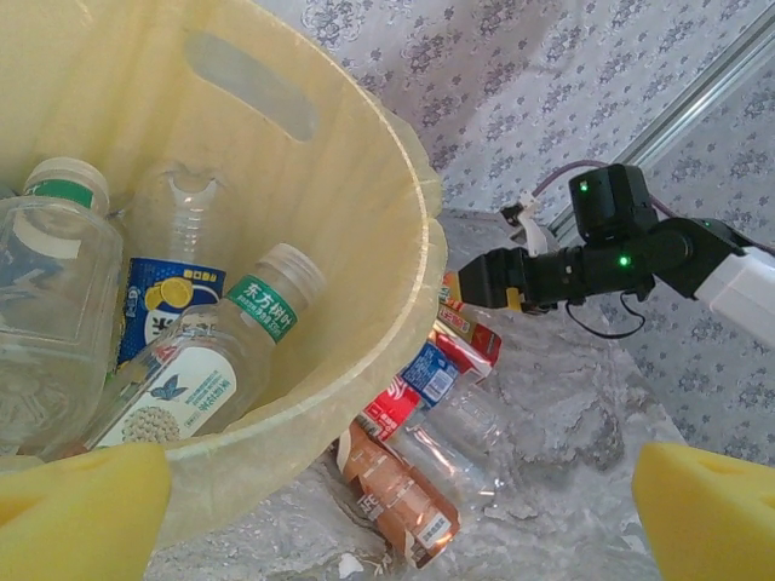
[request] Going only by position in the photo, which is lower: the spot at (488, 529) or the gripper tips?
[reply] the spot at (488, 529)
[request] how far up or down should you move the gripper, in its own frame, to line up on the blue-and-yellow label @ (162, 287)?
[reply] down 5 centimeters
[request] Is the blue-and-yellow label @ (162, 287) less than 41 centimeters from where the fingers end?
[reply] yep
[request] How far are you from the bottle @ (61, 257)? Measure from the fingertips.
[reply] about 20 centimeters
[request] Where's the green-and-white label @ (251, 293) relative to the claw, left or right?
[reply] left
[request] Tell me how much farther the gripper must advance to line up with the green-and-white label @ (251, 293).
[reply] about 16 centimeters
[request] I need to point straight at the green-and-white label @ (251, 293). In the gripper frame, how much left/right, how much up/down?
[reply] left 8 centimeters, then down 4 centimeters
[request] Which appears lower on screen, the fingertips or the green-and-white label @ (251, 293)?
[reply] the fingertips
